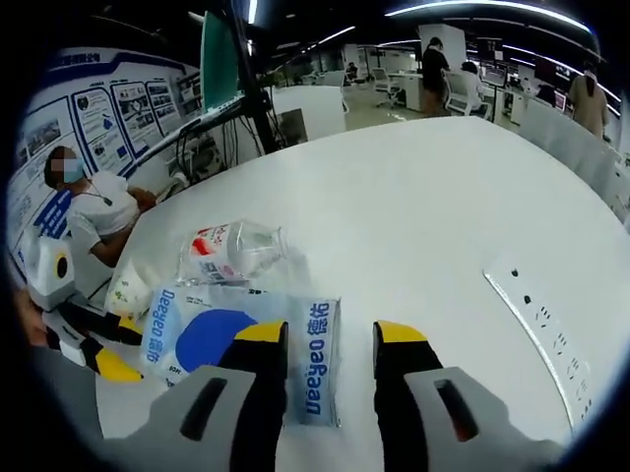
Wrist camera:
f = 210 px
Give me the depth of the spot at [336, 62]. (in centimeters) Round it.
392 cm

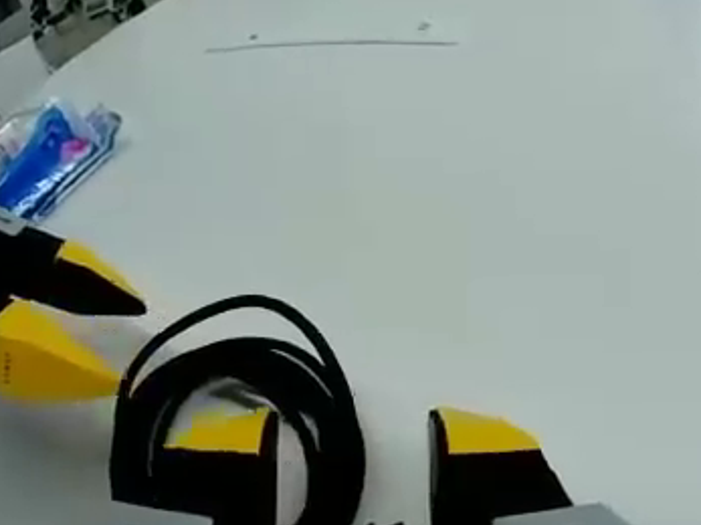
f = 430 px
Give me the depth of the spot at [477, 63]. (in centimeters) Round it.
30 cm

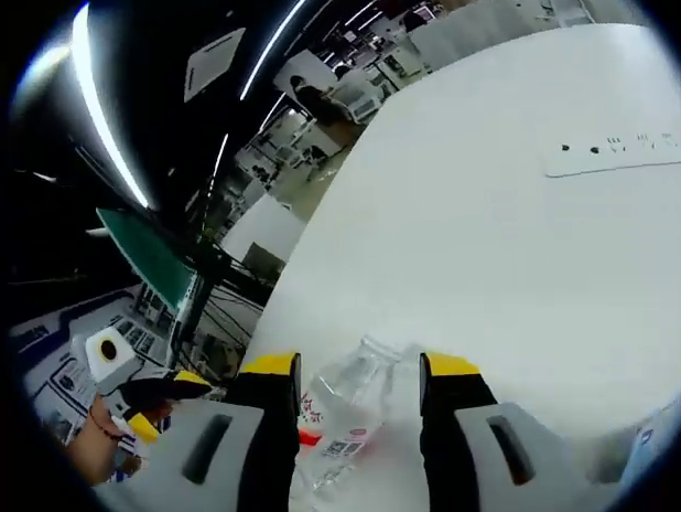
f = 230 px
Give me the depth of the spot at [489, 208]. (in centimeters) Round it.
17 cm

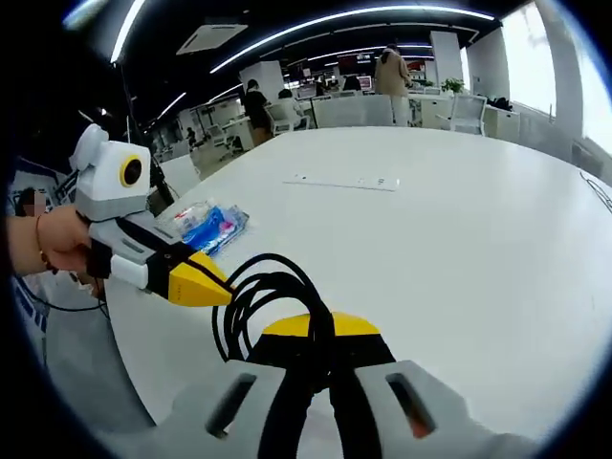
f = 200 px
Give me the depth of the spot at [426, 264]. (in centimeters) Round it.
24 cm

